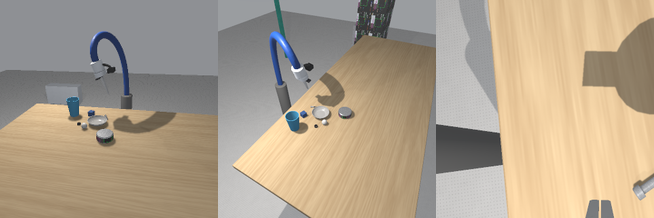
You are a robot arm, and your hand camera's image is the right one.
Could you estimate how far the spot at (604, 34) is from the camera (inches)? Close to 11.0 in.
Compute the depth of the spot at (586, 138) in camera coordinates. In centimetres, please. Approximately 27.0 cm.
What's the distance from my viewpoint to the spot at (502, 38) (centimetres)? Somewhere near 30.8 cm.
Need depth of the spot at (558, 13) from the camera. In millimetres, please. Approximately 296 mm.
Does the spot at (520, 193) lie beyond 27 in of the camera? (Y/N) N
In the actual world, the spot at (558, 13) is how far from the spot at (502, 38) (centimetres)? Somewhere around 6.5 cm.
